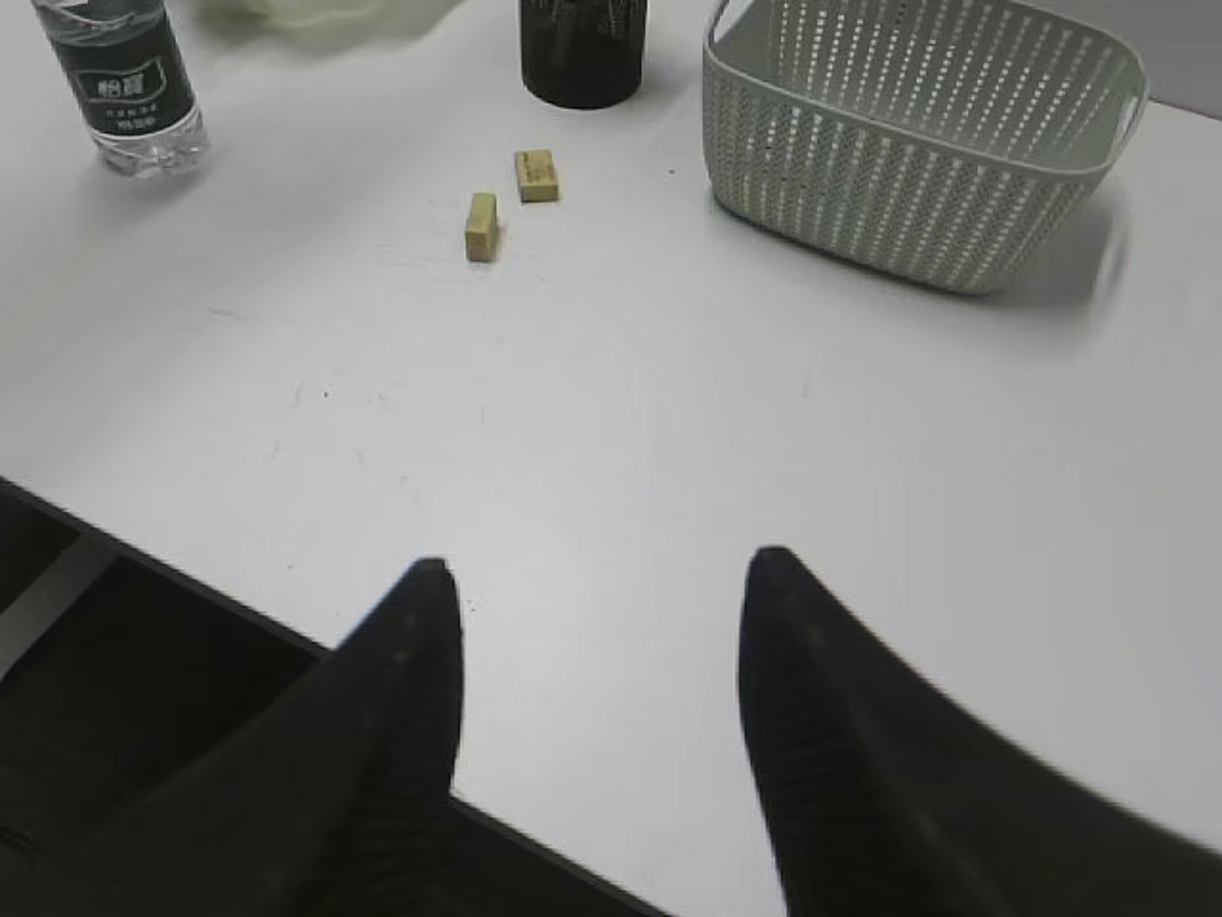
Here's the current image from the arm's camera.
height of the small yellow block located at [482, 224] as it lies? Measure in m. 0.020
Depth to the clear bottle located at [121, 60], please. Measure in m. 0.471
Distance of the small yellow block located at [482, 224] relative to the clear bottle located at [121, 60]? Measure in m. 0.195
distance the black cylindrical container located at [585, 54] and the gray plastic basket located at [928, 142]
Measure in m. 0.230
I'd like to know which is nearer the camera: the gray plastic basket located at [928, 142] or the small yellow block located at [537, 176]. gray plastic basket
